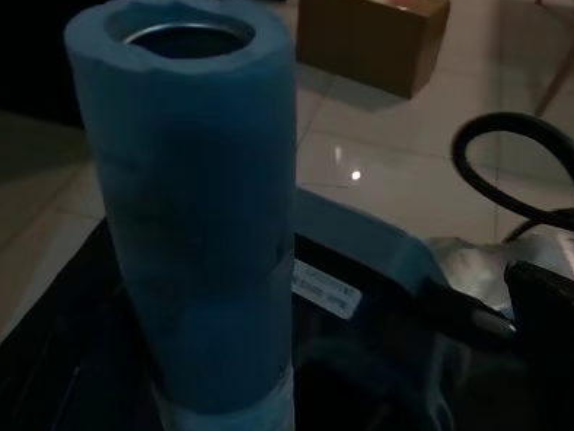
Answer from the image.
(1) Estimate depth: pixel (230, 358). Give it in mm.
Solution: 89
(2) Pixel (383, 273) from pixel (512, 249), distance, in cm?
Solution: 9.7
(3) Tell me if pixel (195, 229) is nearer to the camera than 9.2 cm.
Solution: yes
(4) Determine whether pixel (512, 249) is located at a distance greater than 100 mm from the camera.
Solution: yes
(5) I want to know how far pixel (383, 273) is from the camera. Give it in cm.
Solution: 12.8
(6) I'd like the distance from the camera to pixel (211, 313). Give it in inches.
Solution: 3.3
